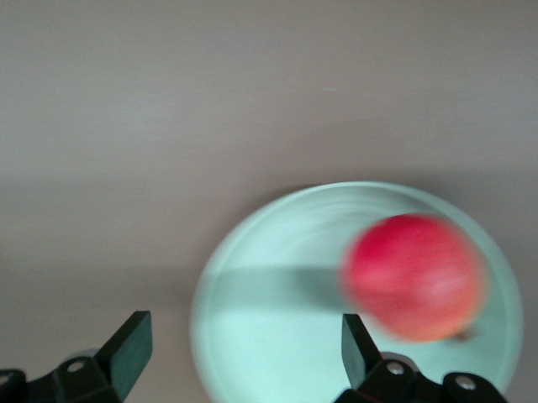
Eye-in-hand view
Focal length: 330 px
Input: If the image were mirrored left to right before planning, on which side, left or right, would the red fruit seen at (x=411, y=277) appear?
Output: Left
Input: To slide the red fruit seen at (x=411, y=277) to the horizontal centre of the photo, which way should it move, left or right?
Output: Left
